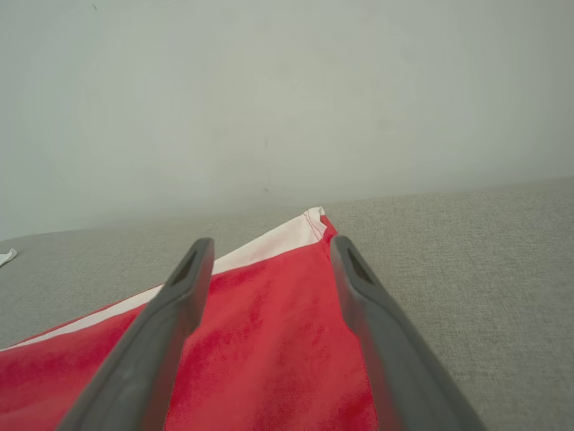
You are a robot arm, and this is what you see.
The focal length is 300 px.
Tell me how much more distant point (523, 66) is than point (569, 196). Say it as you would aloud. Answer: nine centimetres
Tell me how much more distant point (405, 44) is than point (467, 276). Say it as you would aloud. Answer: sixteen centimetres
Tell me how much more distant point (455, 223) is than point (550, 259). Say it as you would aloud. Answer: four centimetres
Depth reading at point (113, 48)? Say it as you would aloud. Answer: forty centimetres
Report the point-to-point distance between point (523, 66) and point (550, 259). Say it as you would aloud. Answer: twenty-eight centimetres
